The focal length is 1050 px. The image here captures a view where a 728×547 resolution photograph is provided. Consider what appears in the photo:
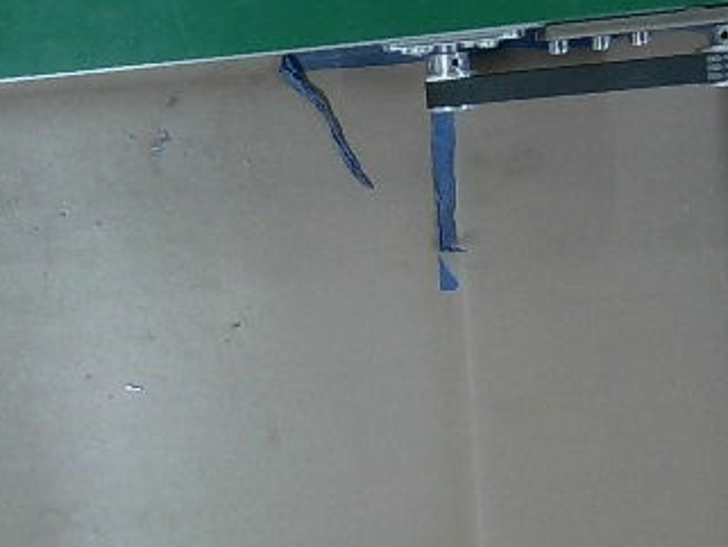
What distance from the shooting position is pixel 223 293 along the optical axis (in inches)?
17.86

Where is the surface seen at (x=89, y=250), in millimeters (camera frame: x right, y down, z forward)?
(-117, -10, 451)

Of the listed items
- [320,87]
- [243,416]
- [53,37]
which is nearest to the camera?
[53,37]

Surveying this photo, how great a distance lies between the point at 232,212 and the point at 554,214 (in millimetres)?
136

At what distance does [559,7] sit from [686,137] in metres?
0.110

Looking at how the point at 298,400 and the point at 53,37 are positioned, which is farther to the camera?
the point at 298,400

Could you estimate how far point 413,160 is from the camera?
440mm

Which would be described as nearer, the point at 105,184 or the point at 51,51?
the point at 51,51

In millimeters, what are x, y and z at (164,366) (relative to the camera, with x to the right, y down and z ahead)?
(-86, 40, 461)

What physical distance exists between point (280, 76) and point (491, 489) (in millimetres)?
201

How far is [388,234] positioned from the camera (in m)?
0.447

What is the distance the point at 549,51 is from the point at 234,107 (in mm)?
137

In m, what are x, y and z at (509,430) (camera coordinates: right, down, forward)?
(0.063, 0.068, 0.462)

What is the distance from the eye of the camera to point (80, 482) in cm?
47.2

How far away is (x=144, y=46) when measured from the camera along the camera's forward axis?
36.2 cm

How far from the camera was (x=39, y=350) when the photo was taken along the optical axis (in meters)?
0.460

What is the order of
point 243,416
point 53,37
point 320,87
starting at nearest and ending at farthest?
1. point 53,37
2. point 320,87
3. point 243,416

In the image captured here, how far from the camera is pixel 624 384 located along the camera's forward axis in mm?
457

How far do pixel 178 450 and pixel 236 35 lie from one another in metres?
0.196

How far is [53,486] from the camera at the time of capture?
472 millimetres

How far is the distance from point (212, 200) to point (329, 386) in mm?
95

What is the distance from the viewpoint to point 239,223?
0.448 metres

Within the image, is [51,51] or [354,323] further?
[354,323]
